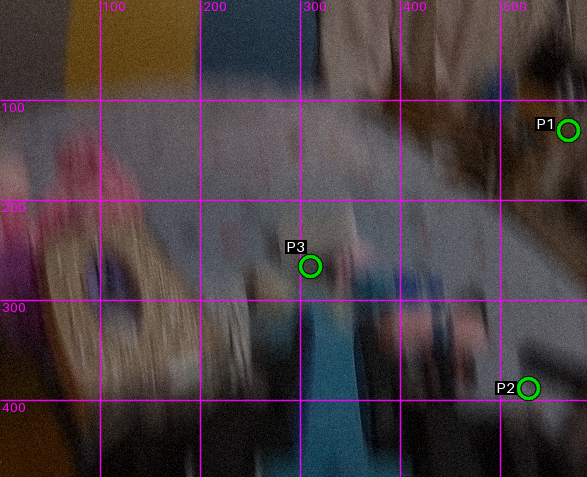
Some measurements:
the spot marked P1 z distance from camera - 145 cm
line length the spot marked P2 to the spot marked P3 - 32 cm
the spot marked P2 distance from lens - 30 cm
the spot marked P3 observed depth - 42 cm
